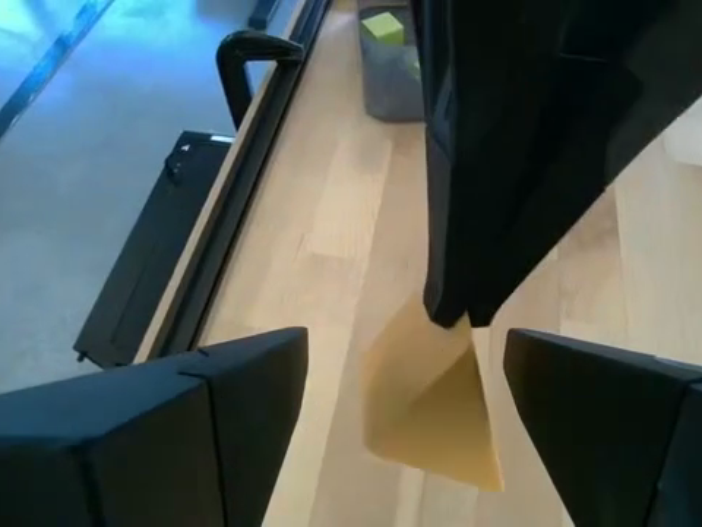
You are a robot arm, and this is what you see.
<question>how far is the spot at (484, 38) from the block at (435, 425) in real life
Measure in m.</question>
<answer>0.089 meters.</answer>
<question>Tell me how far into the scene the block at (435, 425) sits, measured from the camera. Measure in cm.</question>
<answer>11.9 centimeters.</answer>
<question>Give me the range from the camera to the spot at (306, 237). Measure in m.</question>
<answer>0.368 meters.</answer>
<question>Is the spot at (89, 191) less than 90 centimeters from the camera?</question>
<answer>Nope.</answer>
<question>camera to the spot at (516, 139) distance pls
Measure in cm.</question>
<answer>8.1 centimeters.</answer>
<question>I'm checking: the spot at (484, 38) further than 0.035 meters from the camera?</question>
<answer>Yep.</answer>
